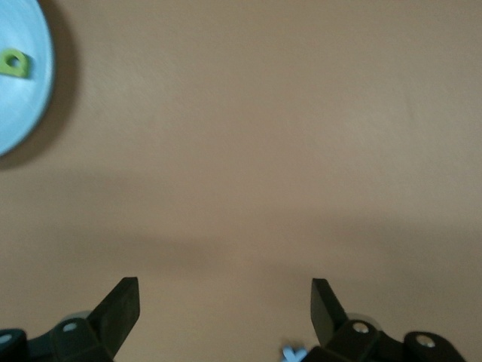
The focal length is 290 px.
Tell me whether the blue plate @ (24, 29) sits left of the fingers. yes
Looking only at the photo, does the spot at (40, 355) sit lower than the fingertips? Yes.
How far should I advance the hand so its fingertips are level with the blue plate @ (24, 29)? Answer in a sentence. Depth-wise, along the approach, the blue plate @ (24, 29) lies in front of the fingers by 0.122 m.
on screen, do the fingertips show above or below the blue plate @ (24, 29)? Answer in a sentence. In the photo, the fingertips are below the blue plate @ (24, 29).
